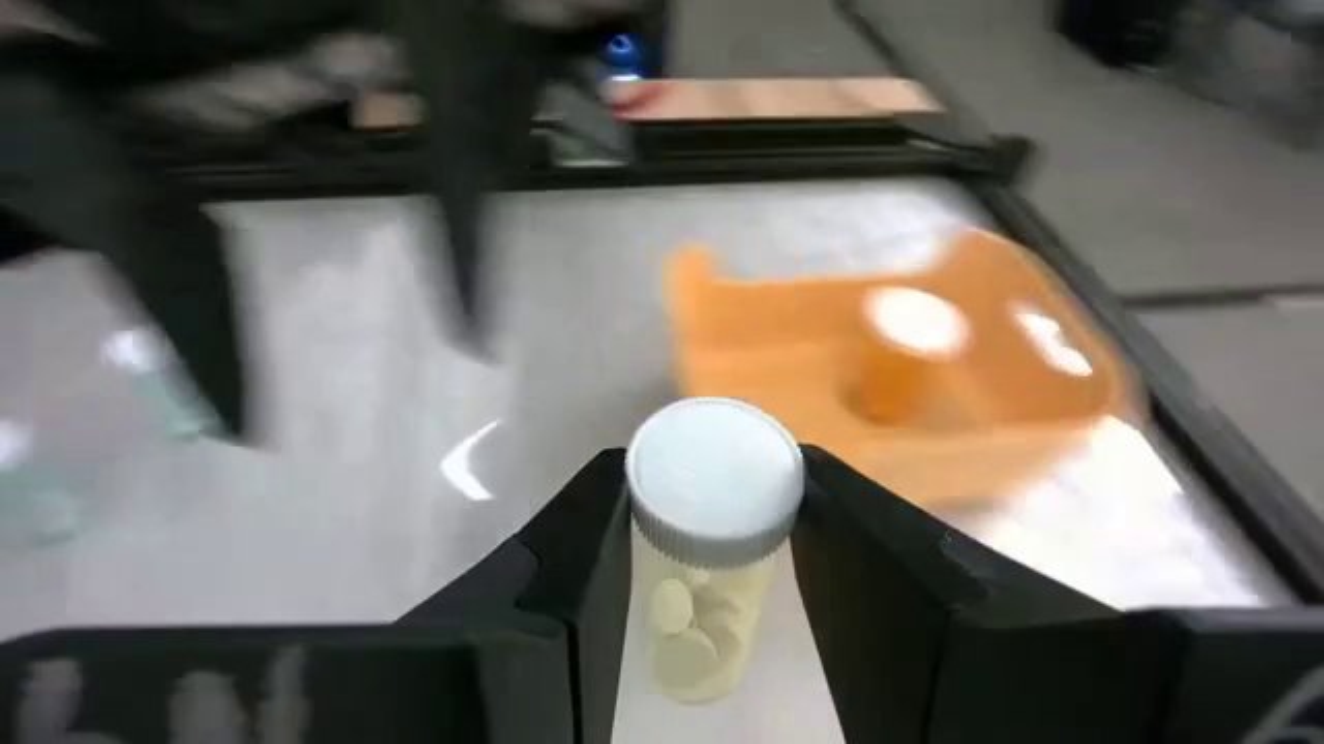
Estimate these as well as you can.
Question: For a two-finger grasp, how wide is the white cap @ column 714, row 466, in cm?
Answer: Roughly 2.5 centimeters.

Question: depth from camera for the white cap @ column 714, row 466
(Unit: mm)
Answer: 97 millimeters or so.

